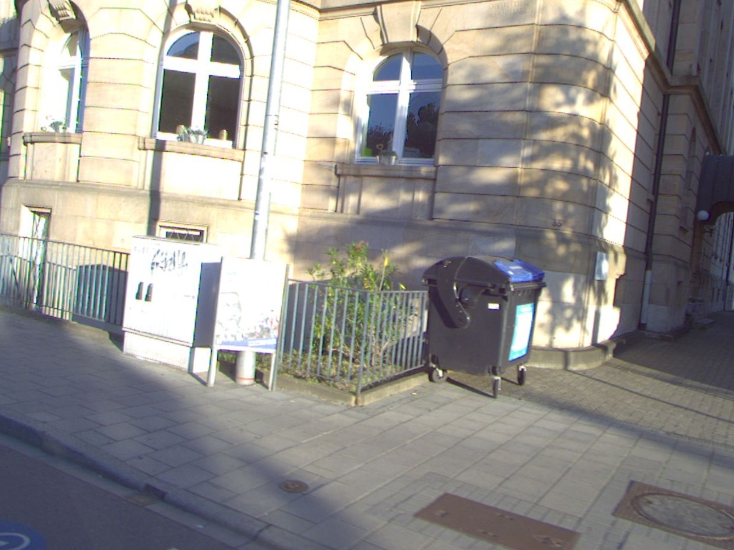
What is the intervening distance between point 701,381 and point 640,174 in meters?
4.40

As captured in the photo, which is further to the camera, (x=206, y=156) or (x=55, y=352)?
(x=206, y=156)

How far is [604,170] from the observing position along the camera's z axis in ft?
31.8

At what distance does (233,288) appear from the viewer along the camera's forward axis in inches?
253

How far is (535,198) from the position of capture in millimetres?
9185

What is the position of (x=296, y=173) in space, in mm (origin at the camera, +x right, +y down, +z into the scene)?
(-1220, -1695, 11217)

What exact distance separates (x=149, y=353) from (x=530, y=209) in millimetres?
5466

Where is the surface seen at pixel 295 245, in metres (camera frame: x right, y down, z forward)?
(-1.24, -0.50, 11.24)

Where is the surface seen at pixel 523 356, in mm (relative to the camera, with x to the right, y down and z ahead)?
(1792, 905, 7373)

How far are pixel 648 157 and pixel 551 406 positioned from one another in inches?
294

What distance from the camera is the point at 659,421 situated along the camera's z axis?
6.71 metres

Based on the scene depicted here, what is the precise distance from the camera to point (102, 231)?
10.6m

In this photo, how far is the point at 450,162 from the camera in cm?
982

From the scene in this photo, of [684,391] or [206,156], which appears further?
[206,156]

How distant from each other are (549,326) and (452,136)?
3092mm

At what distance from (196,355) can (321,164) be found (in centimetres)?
508

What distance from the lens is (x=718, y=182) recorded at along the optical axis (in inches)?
625

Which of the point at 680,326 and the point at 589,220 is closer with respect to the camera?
the point at 589,220

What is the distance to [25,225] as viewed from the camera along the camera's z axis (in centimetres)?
1155

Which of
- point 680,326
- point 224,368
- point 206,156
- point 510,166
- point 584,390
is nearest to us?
point 224,368

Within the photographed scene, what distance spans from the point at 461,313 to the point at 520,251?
2.66m

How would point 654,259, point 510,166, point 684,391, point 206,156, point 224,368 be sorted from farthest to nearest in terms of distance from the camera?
1. point 654,259
2. point 206,156
3. point 510,166
4. point 684,391
5. point 224,368

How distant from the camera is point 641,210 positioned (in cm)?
1256
